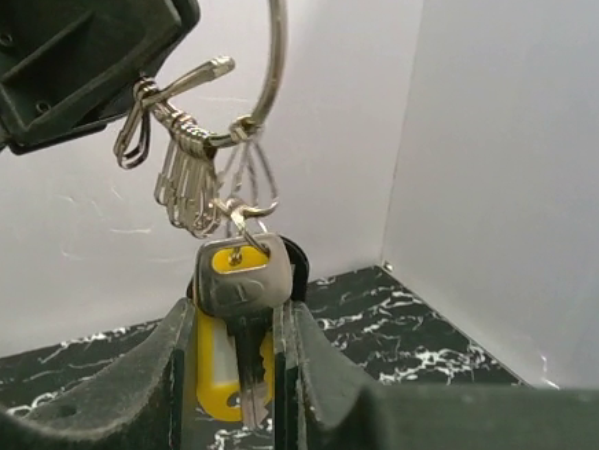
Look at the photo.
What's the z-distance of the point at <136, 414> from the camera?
about 2.6 inches
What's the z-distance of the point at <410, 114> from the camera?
about 36.4 inches
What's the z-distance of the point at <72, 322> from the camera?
about 30.7 inches
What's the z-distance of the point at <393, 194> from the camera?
about 39.2 inches
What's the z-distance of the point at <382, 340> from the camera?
about 32.5 inches
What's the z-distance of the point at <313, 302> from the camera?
about 35.4 inches
